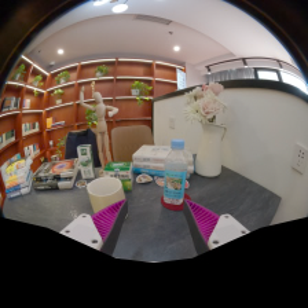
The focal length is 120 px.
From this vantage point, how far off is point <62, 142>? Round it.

about 194 cm

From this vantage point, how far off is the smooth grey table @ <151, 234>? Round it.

about 21 cm

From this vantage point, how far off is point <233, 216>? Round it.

about 23 cm

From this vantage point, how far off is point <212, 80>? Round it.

about 222 cm

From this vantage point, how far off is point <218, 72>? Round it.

about 198 cm

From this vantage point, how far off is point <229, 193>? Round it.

about 33 cm

